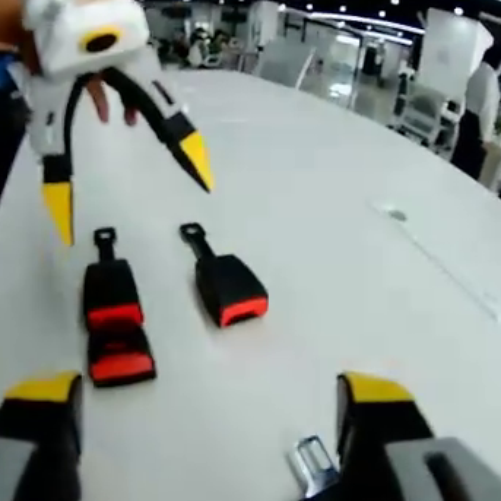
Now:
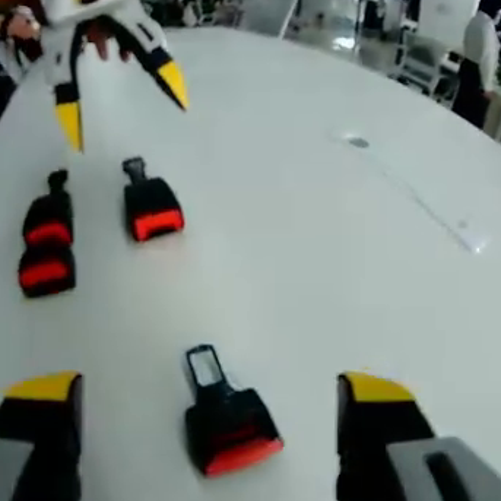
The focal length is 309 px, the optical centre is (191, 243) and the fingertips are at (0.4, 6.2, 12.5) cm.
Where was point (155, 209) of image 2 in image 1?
[242, 296]
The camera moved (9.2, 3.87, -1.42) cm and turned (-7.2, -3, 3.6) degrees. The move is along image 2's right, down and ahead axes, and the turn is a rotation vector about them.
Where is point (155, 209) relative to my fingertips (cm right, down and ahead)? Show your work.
In image 1: (242, 296)
Lens distortion: small
With the camera's turn undone = (242, 296) rotated by (7.2, 3, -3.6) degrees = (260, 253)
Disparity in x = 260 - 155 = 105 px
Pixels from centre = 260 - 191 = 69 px
Depth = (focal length · move right - pixels from centre · move ahead) / disparity = (309 · 9.2 - 69 · (-1.42)) / 105 = (2842.8 - (-97.98)) / 105 = 2940.78 / 105 = 28.0 cm
Right of the camera = (x - centre x) · depth / focal length = (155 - 191) · 28.0 / 309 = -3.3 cm
Down from the camera = (y - centre y) · depth / focal length = (209 - 243) · 28.0 / 309 = -3.1 cm
From the fingertips = (right, down, depth) - fingertips = (-3.3, -3.1, 28.0) - (0.4, 6.2, 12.5) = (-3.7, -9.3, 15.5) cm
Between the fingers? no
